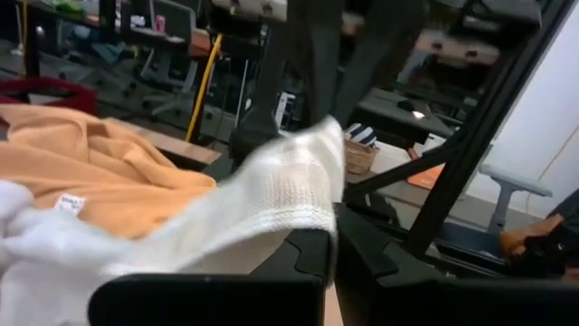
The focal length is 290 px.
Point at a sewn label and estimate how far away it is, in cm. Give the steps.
Pixel: (67, 198)
Edges: (57, 199), (82, 207)
Size in pixels = √((82 − 57)² + (207 − 199)²) = 26 px
True size ≈ 3.3 cm
Depth = focal length × true size ÷ size in pixels = 290 × 3.3 ÷ 26 = 36.8 cm
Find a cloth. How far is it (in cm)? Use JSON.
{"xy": [71, 154], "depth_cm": 43.7}
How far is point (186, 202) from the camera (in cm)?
47.3
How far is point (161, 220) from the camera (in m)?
0.44
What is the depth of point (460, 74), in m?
0.19
